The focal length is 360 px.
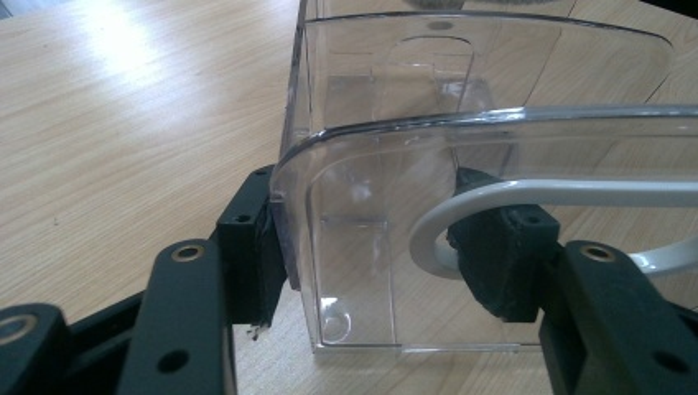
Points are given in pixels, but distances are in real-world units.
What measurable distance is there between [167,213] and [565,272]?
0.711 feet

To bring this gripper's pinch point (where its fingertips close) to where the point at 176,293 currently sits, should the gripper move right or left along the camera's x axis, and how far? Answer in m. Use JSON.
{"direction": "left", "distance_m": 0.036}

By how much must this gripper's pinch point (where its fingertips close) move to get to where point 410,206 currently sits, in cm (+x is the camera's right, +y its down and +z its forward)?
(1.2, 0.7, -1.1)

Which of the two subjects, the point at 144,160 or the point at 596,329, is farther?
the point at 144,160

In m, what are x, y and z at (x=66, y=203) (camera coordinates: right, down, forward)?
(-0.178, 0.004, 0.223)

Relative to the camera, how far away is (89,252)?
7.99 inches

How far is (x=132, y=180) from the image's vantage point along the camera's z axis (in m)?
0.236

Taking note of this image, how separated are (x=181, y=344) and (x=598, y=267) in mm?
76

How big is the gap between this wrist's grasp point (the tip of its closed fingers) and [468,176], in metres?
0.031

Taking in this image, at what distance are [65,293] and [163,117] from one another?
0.468 ft

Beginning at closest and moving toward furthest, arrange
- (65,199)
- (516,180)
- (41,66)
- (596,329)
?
(596,329) → (516,180) → (65,199) → (41,66)

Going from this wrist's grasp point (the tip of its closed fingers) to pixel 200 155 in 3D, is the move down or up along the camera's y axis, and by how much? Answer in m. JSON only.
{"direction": "up", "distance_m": 0.025}

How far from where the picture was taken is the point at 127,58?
0.322m

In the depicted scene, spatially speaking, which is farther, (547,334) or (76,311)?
(76,311)

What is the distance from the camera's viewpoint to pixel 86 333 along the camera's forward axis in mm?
68

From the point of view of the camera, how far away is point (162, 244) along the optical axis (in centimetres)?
20.8

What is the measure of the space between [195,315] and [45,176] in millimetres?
250

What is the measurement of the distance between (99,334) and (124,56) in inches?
13.21

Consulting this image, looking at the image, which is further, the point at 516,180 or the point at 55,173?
the point at 55,173

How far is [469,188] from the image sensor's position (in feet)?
0.289

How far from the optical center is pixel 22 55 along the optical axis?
12.52 inches

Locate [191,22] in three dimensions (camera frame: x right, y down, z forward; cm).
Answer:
(-16.2, -18.1, 36.5)

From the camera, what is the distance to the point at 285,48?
0.340m

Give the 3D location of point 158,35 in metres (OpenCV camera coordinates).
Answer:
(-0.186, -0.159, 0.347)

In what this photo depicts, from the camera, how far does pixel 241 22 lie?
367 millimetres

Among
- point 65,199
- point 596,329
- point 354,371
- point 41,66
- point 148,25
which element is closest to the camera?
point 596,329

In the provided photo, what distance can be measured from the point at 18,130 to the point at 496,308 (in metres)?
0.336
